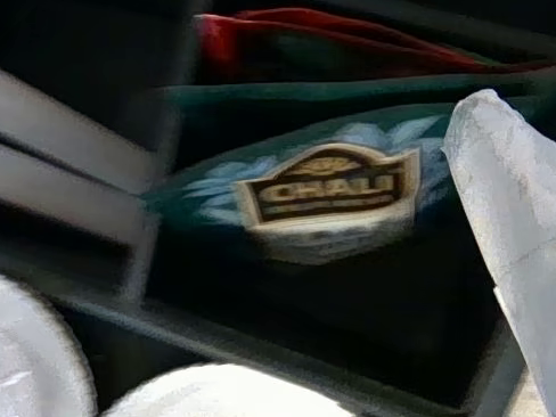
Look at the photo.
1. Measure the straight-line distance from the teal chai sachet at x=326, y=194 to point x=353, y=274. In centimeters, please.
5.7 centimeters
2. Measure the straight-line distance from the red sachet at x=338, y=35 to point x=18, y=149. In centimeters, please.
9.6 centimeters
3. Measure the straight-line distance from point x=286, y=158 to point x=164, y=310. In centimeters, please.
5.1 centimeters
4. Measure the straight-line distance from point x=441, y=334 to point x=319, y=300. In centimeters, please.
3.4 centimeters
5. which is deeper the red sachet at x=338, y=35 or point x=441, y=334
point x=441, y=334
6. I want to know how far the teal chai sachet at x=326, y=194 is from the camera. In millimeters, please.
168 millimeters
